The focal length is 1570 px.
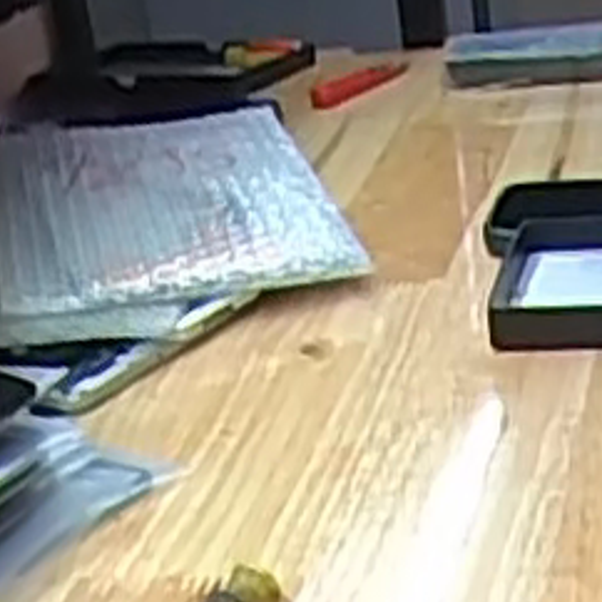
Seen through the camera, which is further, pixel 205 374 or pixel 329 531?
pixel 205 374

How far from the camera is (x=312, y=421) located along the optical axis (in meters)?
0.540

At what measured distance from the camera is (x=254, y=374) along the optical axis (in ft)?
1.946

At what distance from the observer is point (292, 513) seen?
1.588 ft

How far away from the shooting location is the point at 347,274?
65.6 centimetres

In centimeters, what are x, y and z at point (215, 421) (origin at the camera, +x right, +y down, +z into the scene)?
(-3.1, 4.3, 55.9)

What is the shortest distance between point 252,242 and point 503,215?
0.357 feet

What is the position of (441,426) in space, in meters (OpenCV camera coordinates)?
(0.047, 0.042, 0.524)

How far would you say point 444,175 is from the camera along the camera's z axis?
0.811 m

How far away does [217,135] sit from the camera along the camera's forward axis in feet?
2.623

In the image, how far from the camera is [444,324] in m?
0.605

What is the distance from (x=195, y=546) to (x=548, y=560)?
10.9 cm

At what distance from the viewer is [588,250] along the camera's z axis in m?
0.658

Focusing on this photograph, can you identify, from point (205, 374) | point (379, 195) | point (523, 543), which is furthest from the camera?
point (379, 195)

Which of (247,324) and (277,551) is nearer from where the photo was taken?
(277,551)

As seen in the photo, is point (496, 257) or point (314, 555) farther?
point (496, 257)

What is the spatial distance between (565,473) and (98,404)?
0.625 feet

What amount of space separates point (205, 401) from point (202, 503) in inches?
3.48

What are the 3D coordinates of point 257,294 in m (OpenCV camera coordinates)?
(-0.018, -0.002, 0.643)

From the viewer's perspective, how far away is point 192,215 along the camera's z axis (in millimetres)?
695

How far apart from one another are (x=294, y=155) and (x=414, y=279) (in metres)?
0.126

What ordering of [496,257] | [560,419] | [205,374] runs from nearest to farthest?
[560,419], [205,374], [496,257]

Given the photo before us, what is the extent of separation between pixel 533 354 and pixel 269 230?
0.498 feet
